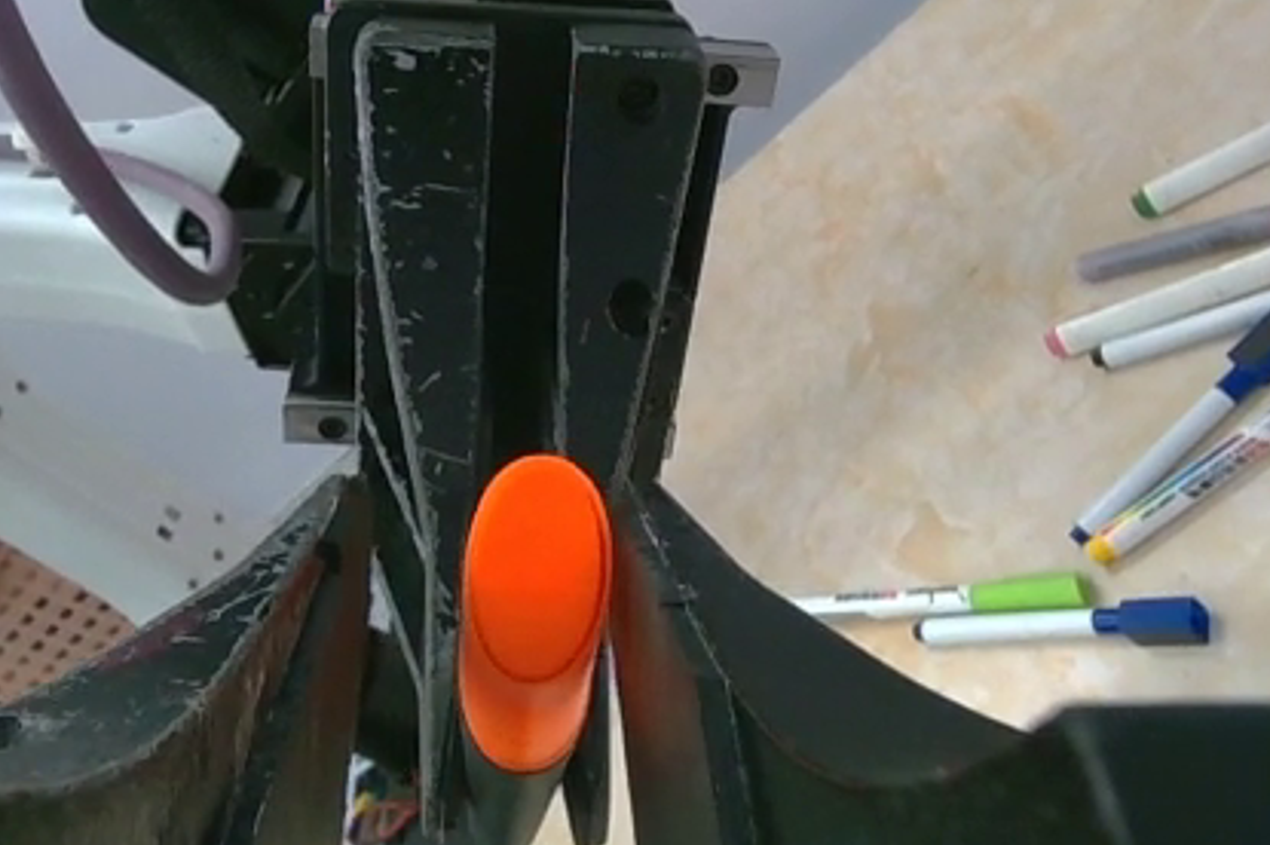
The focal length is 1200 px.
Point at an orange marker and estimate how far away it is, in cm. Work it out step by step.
Location: (537, 546)
Edges: (459, 655), (594, 661)
Apparent size = √((594 − 459)² + (661 − 655)²) = 135 px
Physical size ≈ 1.4 cm
Depth = focal length × physical size ÷ apparent size = 1200 × 1.4 ÷ 135 = 12.4 cm
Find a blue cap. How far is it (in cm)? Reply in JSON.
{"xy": [1161, 619], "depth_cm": 37.6}
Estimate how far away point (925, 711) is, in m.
0.076
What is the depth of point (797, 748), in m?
0.067
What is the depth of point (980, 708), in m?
0.421
